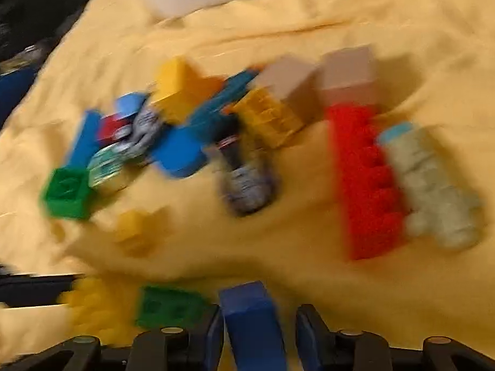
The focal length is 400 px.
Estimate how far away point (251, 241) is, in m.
0.194
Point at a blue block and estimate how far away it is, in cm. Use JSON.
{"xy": [255, 332], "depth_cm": 13.2}
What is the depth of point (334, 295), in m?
0.165
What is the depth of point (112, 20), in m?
0.376
